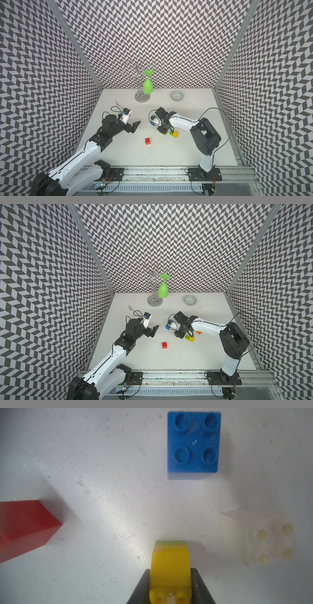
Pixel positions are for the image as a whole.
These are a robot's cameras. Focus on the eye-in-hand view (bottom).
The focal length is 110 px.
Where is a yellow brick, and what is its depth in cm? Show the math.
Location: (169, 560)
Endpoints: (150, 572), (190, 572)
Apparent size = 190 - 150 = 40 px
True size ≈ 3.0 cm
Depth = focal length × true size / apparent size = 110 × 3.0 / 40 = 8.2 cm
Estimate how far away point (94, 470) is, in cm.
9.8
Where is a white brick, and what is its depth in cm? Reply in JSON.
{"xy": [257, 536], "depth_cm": 7.3}
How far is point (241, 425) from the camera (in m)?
0.094
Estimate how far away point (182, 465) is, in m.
0.071
